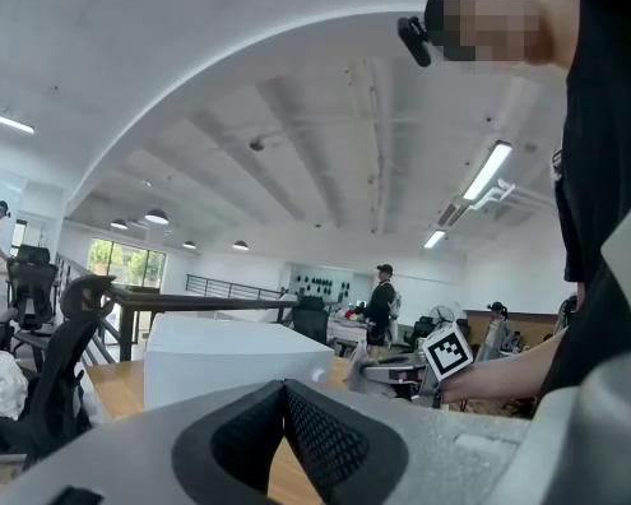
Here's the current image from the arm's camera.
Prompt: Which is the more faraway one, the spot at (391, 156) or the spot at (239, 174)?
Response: the spot at (239, 174)

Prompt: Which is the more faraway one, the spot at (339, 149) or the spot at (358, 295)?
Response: the spot at (358, 295)

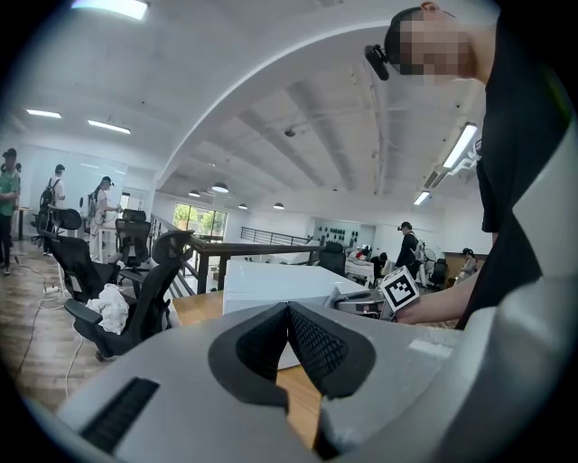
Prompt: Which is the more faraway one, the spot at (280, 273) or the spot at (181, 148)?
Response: the spot at (181, 148)

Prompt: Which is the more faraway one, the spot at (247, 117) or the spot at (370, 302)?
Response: the spot at (247, 117)

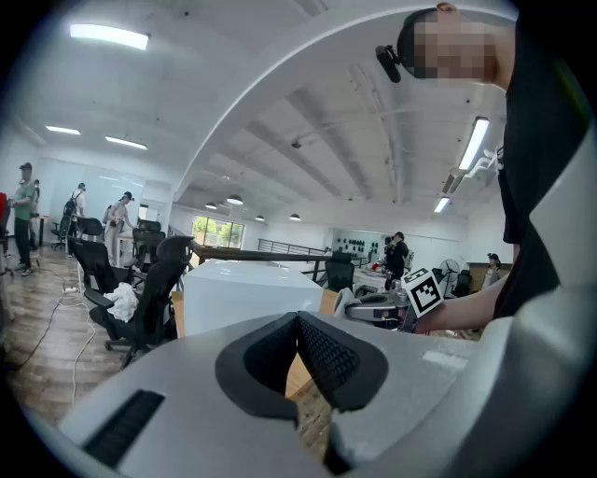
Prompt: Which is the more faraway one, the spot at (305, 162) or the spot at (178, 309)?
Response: the spot at (305, 162)

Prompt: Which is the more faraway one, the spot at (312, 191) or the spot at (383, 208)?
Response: the spot at (312, 191)

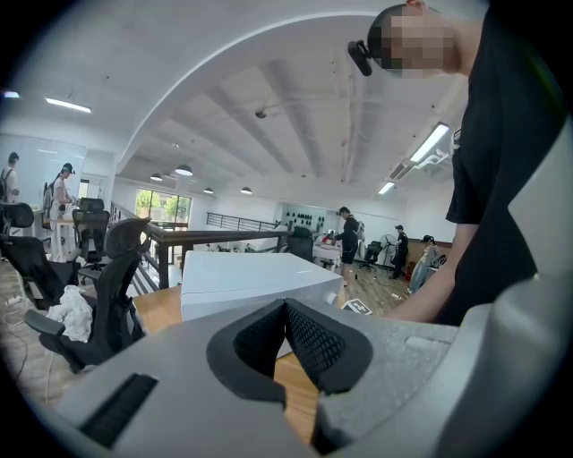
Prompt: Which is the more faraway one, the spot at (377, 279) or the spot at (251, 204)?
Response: the spot at (251, 204)

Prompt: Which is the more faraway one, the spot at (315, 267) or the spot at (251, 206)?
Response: the spot at (251, 206)

